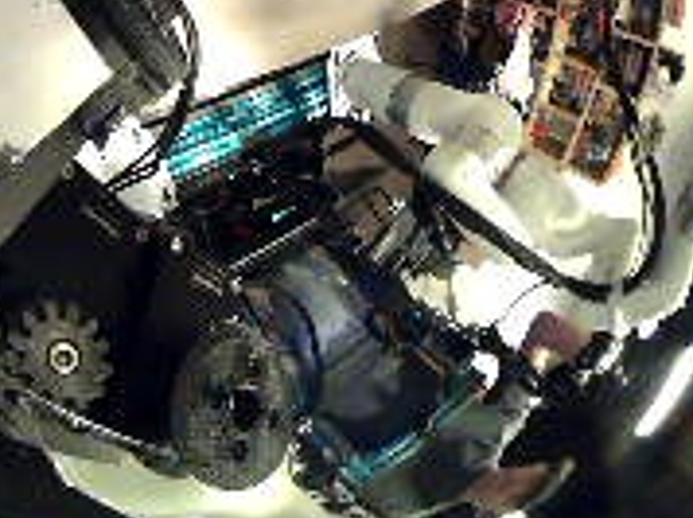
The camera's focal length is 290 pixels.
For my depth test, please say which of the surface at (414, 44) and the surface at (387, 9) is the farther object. the surface at (414, 44)
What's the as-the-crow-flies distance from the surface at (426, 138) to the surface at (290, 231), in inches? 9.7 inches
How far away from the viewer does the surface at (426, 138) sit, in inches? 17.4 inches
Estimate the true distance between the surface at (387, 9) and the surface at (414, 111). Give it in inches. 6.4 inches
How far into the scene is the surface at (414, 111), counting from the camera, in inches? 16.4 inches
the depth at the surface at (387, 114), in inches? 18.0 inches
